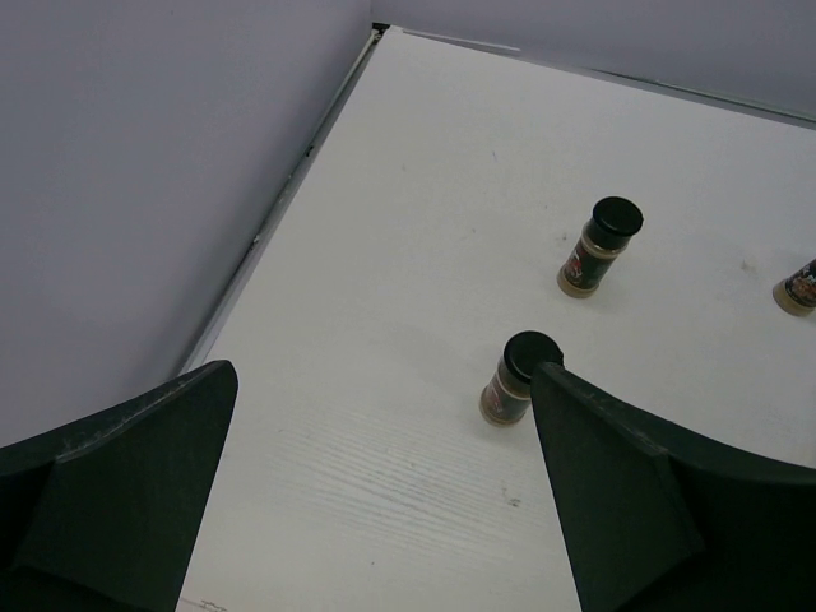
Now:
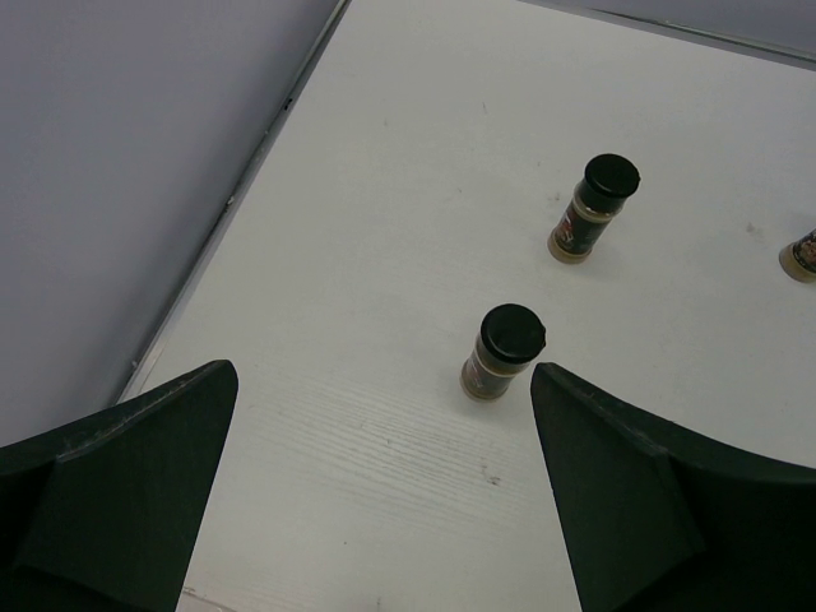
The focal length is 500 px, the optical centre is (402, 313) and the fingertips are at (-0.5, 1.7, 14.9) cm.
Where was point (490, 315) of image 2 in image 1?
[512, 341]
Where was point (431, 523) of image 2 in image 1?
[455, 544]
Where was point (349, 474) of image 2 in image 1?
[375, 496]
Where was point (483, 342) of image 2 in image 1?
[506, 365]
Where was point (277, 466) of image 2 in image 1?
[305, 487]
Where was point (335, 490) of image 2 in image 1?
[362, 511]
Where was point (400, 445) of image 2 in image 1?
[424, 468]
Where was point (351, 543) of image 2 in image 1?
[378, 564]
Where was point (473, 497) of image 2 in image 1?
[495, 519]
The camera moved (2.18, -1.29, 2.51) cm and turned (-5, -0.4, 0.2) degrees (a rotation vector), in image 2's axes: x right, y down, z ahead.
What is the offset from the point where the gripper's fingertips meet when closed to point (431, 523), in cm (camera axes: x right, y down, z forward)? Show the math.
Same point in image 1: (455, 544)
Lens distortion: small
With the camera's turn undone = (455, 544) rotated by (5, 0.4, -0.2) degrees = (457, 493)
Shift in y = 493 - 523 = -30 px
Pixels from centre = 493 - 313 = 180 px
Depth = (focal length * move down - pixels from centre * move ahead) / shift = (500 * (-1.29) - 180 * 2.51) / (-30) = (-645 - 451.8) / (-30) = -1096.8 / (-30) = 36.6 cm
Right of the camera = (x - centre x) * depth / focal length = (431 - 402) * 36.6 / 500 = 2.1 cm
Down from the camera = (y - centre y) * depth / focal length = (523 - 313) * 36.6 / 500 = 15.4 cm
Offset = (right, down, depth) - fingertips = (2.1, 15.4, 36.6) - (-0.5, 1.7, 14.9) = (2.6, 13.7, 21.7) cm
If I closed now, would that point be between the fingertips? no
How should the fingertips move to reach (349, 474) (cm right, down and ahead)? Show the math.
Same point in image 1: (375, 496)
Lens distortion: small
With the camera's turn undone = (375, 496) rotated by (5, 0.4, -0.2) degrees = (380, 448)
Shift in x = 380 - 349 = 31 px
Pixels from centre = 380 - 402 = -22 px
Depth = (focal length * move right - pixels from centre * move ahead) / shift = (500 * 2.18 - (-22) * 2.51) / 31 = (1090 - (-55.22)) / 31 = 1145.22 / 31 = 36.9 cm
Right of the camera = (x - centre x) * depth / focal length = (349 - 402) * 36.9 / 500 = -3.9 cm
Down from the camera = (y - centre y) * depth / focal length = (474 - 313) * 36.9 / 500 = 11.9 cm
Offset = (right, down, depth) - fingertips = (-3.9, 11.9, 36.9) - (-0.5, 1.7, 14.9) = (-3.4, 10.2, 22.0) cm
If I closed now, would that point be between the fingertips? no
